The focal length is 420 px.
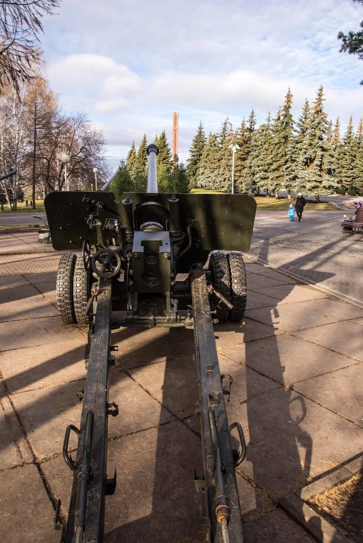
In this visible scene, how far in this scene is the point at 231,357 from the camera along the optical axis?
177 inches

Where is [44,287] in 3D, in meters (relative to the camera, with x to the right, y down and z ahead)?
(-2.47, 0.28, 7.54)

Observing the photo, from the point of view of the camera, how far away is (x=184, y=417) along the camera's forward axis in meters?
3.28

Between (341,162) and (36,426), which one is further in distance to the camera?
(341,162)

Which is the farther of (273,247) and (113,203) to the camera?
(273,247)

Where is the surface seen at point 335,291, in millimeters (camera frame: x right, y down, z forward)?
(2839, 363, 7723)

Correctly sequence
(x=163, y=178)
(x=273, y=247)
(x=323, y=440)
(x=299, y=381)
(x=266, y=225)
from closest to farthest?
(x=323, y=440) → (x=299, y=381) → (x=273, y=247) → (x=266, y=225) → (x=163, y=178)

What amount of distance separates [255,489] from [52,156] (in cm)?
3458

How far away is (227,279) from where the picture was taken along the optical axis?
5.22 metres

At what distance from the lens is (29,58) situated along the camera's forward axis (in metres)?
9.15

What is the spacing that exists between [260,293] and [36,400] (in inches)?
192

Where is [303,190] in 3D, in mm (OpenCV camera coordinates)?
(11470, -7647, 39344)

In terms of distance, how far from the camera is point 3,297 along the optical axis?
6.78 meters

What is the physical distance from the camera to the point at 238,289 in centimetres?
518

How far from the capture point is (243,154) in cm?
4962

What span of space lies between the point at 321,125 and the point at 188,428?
1574 inches

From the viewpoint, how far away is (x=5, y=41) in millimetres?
9016

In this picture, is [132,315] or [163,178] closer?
[132,315]

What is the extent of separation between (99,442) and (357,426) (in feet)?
6.84

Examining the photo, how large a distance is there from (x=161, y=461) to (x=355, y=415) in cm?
167

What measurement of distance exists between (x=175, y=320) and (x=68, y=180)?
117 feet

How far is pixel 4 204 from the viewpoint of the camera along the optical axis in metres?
45.9

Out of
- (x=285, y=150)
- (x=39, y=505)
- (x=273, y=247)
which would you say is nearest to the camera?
(x=39, y=505)
